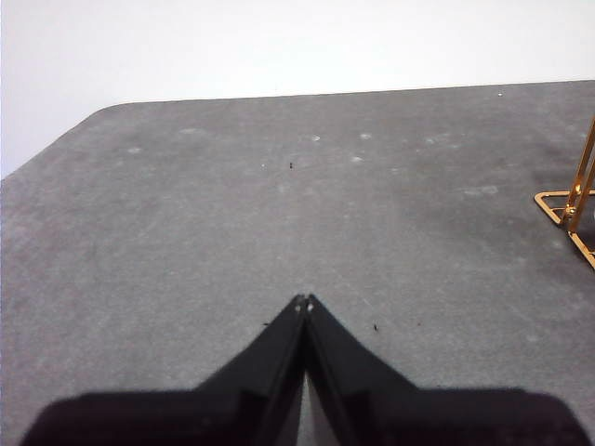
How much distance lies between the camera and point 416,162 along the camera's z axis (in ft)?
1.565

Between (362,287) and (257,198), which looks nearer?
(362,287)

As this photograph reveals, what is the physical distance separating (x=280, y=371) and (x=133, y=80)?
0.729 m

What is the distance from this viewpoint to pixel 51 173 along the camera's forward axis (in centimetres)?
51.5

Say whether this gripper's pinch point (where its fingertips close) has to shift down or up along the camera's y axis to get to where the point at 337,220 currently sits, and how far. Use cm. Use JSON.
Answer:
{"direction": "up", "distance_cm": 2.9}

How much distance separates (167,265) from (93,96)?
0.508m

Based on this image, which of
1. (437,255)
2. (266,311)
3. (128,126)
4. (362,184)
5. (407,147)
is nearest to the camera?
(266,311)

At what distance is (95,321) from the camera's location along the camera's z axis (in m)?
0.301

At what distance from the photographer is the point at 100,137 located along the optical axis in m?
0.612

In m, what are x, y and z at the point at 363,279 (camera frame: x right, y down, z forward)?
(0.045, 0.042, 0.320)

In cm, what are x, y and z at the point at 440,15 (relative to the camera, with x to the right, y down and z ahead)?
(20.8, -31.9, 64.9)

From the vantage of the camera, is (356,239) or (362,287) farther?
(356,239)

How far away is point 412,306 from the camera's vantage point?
0.962 ft

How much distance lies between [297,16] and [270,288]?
0.499 metres

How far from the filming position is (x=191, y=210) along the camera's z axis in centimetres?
42.1

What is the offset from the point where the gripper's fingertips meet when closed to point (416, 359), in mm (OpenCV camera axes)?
(68, 55, 124)

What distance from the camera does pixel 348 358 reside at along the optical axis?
9.0 centimetres

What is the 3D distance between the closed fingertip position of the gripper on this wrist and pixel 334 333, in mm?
31

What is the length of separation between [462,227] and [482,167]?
0.122 metres

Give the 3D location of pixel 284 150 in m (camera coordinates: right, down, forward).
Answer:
(-0.026, -0.093, 0.530)

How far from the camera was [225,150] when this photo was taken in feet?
1.769

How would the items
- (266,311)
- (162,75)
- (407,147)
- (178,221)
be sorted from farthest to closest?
(162,75) → (407,147) → (178,221) → (266,311)

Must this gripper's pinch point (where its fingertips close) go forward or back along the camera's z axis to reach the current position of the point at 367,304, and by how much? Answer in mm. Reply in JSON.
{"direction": "forward", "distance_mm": 165}

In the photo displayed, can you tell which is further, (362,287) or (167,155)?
(167,155)

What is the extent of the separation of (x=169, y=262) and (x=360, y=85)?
486 millimetres

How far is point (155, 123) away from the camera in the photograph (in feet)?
2.123

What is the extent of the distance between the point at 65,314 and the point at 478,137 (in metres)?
0.476
